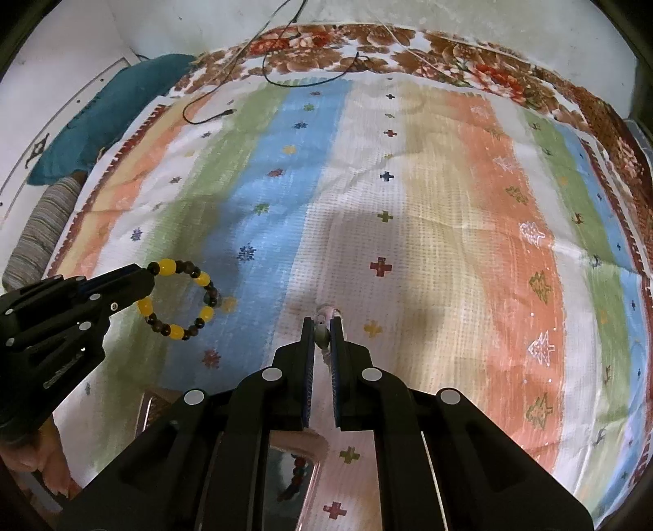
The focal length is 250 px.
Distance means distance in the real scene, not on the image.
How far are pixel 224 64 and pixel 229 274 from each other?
28.45 inches

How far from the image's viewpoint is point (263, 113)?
381mm

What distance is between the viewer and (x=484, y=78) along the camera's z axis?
0.391 metres

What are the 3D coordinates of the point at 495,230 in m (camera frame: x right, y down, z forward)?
(0.187, -0.040, 0.229)

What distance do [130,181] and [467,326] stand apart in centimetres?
57.6

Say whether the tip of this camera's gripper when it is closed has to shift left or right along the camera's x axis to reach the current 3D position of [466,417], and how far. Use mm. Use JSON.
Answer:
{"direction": "right", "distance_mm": 39}

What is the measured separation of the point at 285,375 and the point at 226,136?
1.370ft

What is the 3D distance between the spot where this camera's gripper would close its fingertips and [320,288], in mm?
99

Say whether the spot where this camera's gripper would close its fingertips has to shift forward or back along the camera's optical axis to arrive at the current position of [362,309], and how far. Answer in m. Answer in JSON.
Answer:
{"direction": "forward", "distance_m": 0.084}

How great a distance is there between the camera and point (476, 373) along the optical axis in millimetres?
175

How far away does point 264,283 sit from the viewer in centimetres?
23.7

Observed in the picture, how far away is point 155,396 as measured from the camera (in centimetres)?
13.3

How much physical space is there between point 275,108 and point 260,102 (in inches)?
2.16

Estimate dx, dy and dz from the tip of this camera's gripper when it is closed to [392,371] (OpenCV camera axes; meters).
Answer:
(0.053, 0.048, 0.056)

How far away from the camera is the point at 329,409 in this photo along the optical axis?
7.05 inches

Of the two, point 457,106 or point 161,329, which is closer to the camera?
point 161,329

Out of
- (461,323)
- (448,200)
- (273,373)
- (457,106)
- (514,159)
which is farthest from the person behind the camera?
(457,106)

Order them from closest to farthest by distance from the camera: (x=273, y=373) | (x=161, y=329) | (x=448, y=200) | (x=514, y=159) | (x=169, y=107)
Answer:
(x=273, y=373) < (x=161, y=329) < (x=448, y=200) < (x=514, y=159) < (x=169, y=107)

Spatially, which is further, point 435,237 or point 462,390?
point 435,237

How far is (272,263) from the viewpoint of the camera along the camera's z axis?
0.806 ft

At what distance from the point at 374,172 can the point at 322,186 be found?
0.064m

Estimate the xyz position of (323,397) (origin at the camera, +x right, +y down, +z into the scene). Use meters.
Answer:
(-0.002, 0.106, 0.184)

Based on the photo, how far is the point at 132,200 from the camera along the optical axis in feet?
1.080

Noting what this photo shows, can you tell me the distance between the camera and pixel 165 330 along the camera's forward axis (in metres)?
0.155

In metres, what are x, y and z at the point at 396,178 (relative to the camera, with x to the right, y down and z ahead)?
(0.082, -0.102, 0.270)

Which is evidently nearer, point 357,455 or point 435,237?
point 357,455

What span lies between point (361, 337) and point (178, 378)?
18.2cm
